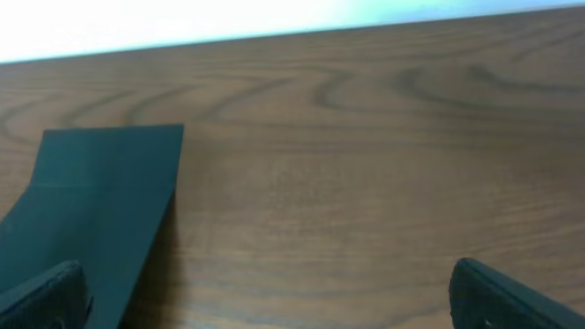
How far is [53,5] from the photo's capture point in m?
0.449

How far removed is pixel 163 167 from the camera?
1.395 feet

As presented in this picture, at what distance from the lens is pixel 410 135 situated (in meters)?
0.399

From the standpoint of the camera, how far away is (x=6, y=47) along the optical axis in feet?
1.705

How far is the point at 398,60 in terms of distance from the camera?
430 millimetres

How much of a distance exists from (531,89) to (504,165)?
0.293 ft

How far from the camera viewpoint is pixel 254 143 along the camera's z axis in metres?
0.422

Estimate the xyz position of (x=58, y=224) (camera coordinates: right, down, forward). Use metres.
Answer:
(-0.257, 0.066, 0.392)

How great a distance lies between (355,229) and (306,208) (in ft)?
0.174

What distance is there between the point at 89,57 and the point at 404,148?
437 millimetres

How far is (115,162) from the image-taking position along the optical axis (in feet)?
1.431

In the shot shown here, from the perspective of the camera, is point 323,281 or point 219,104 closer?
point 323,281

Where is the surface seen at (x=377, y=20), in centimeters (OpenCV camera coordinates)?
(10.5, -17.9, 46.6)

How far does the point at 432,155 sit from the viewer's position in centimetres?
39.0

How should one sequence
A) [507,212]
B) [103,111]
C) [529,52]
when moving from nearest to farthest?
[507,212]
[529,52]
[103,111]

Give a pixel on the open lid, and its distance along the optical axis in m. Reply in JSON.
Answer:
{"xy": [95, 211], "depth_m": 0.398}

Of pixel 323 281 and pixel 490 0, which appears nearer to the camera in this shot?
pixel 323 281

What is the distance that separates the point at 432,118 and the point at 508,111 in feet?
0.240
